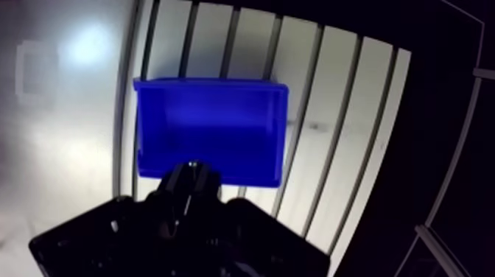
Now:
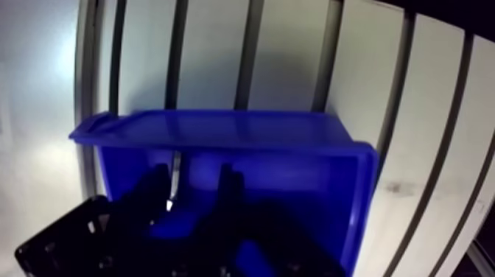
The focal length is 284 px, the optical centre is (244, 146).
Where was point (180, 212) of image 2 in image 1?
[182, 140]
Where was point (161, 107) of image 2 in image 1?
[176, 76]
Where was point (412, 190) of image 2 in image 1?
[326, 128]
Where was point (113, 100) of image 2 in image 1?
[143, 70]
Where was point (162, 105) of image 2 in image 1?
[176, 75]
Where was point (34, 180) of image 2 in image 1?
[70, 130]
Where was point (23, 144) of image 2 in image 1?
[65, 102]
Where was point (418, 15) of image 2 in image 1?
[326, 26]
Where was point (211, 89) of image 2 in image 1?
[207, 66]
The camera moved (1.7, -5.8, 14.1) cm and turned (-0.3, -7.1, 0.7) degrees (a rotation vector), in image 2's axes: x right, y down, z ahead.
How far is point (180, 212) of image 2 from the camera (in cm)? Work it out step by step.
Same point in image 1: (182, 140)
Lens distortion: small
Corrected for the turn = (182, 140) rotated by (0.3, 7.1, -0.7) degrees = (218, 139)
Disparity in y = 139 - 212 = -73 px
Pixels from centre = 139 - 146 = -7 px
Depth = (focal length * move down - pixels from centre * move ahead) / disparity = (284 * (-5.8) - (-7) * 14.1) / (-73) = (-1647.2 - (-98.7)) / (-73) = -1548.5 / (-73) = 21.2 cm
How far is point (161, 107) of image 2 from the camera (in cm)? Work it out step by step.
Same point in image 1: (176, 76)
Lens distortion: small
Corrected for the turn = (176, 76) rotated by (0.3, 7.1, -0.7) degrees = (211, 77)
Disparity in x = 211 - 161 = 50 px
Pixels from centre = 211 - 244 = -33 px
Depth = (focal length * move right - pixels from centre * move ahead) / disparity = (284 * 1.7 - (-33) * 14.1) / 50 = (482.8 - (-465.3)) / 50 = 948.1 / 50 = 19.0 cm
